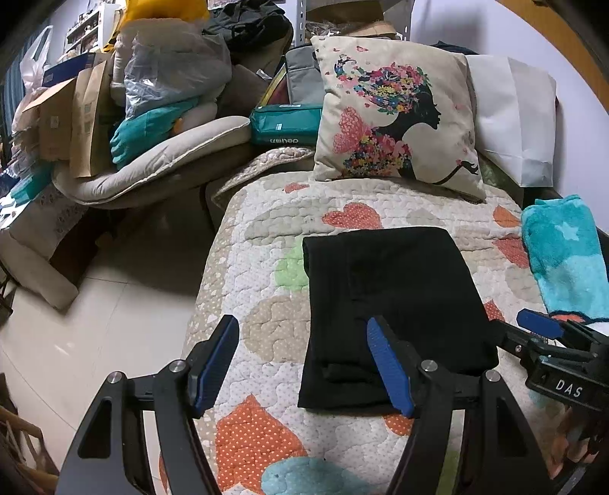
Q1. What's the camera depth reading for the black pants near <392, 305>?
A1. 19.3cm

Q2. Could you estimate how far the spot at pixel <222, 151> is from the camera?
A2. 43.4cm

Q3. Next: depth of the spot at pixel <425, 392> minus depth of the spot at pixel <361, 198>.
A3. -32.7cm

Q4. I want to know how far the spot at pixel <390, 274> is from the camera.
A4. 21.4cm

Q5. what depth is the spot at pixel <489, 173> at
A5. 45.4cm

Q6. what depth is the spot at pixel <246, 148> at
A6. 46.5cm

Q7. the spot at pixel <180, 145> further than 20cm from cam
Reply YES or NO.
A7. YES

